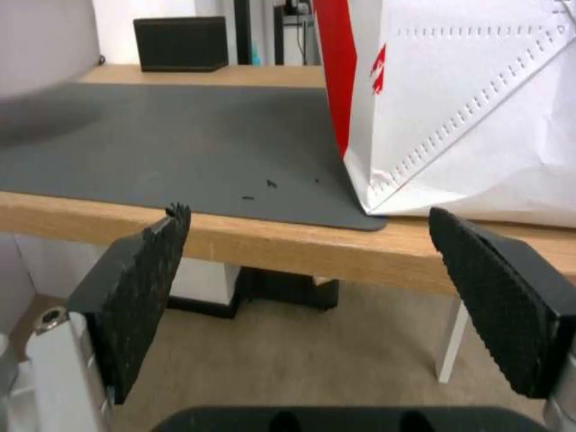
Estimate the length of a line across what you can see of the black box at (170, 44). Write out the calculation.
True span ≈ 22.6 cm
Edges: (138, 46), (227, 43)
Span in pixels = sqrt((227 - 138)^2 + (46 - 43)^2) = 89 px
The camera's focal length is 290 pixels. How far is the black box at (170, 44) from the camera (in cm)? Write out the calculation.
Distance from the camera = focal length * true span / span in pixels = 290 * 22.6 / 89 = 73.6 cm
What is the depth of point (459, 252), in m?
0.106
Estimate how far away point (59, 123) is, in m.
0.444
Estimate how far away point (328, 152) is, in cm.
32.0
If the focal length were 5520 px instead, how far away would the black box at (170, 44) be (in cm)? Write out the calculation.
Distance from the camera = focal length * true span / span in pixels = 5520 * 22.6 / 89 = 1401.7 cm
